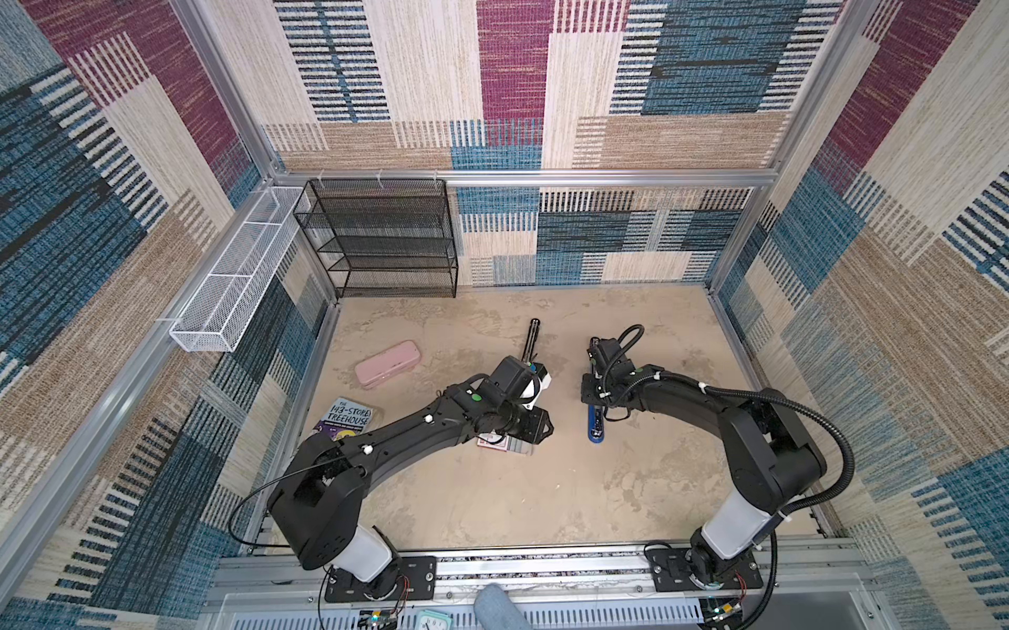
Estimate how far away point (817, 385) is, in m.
0.875
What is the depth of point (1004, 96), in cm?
53.4
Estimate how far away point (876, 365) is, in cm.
72.8
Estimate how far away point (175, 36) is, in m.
0.695
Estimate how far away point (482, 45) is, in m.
0.768
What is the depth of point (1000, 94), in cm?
53.6
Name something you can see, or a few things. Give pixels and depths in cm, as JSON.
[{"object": "black stapler", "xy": [534, 324], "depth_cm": 111.9}, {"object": "black mesh shelf rack", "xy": [374, 238], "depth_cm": 112.5}, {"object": "pink pencil case", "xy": [370, 370], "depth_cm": 101.8}, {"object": "white wire basket", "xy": [216, 314], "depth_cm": 71.8}, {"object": "grey rounded object", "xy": [494, 608], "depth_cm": 68.9}, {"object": "teal electronics box", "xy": [426, 619], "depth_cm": 68.7}]
